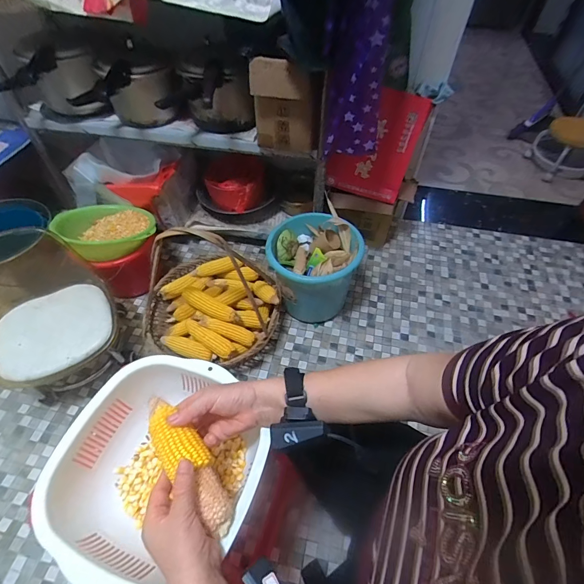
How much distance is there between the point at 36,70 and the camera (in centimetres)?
101.3

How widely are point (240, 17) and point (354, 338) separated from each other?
92.2 cm

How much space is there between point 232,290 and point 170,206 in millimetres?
399

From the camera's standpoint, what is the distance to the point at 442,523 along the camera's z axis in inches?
10.50

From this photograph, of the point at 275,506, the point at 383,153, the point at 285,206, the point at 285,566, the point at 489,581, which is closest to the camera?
the point at 489,581

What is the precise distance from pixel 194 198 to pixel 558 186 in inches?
60.09

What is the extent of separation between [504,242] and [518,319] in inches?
14.14

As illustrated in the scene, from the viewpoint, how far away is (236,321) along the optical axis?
1068mm

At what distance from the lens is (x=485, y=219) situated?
1.445 meters

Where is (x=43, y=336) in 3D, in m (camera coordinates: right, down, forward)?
(-0.676, 0.120, 0.951)

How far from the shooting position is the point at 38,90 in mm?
1075

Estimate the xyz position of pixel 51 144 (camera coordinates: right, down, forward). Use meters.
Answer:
(-0.871, -0.535, 1.267)

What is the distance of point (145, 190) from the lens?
1188mm

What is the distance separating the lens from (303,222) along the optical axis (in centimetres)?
114.1

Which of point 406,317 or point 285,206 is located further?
point 285,206

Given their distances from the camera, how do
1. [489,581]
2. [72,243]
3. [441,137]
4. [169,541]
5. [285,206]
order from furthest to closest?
[441,137], [285,206], [72,243], [169,541], [489,581]

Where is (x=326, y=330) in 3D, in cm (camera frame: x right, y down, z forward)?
(11.8, 13.0, 119.4)

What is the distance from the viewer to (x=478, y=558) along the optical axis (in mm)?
225

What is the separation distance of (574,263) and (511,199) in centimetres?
38.8

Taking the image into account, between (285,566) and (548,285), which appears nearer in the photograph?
(285,566)

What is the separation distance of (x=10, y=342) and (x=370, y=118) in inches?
43.42

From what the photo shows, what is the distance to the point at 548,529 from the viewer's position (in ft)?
0.637

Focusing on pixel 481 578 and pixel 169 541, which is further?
pixel 169 541
